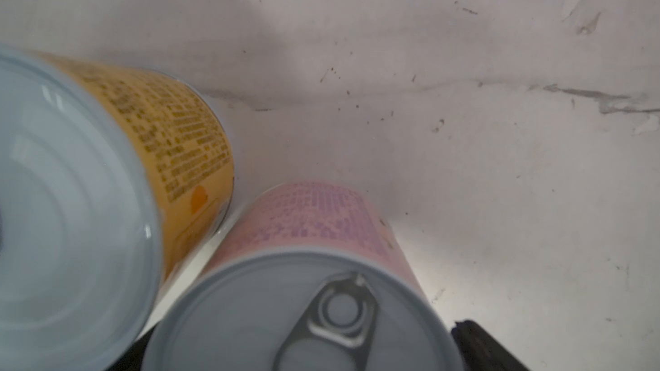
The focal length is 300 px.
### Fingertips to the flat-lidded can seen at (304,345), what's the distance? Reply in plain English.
The gap from the gripper tips to the flat-lidded can seen at (304,345) is around 0.029 m.

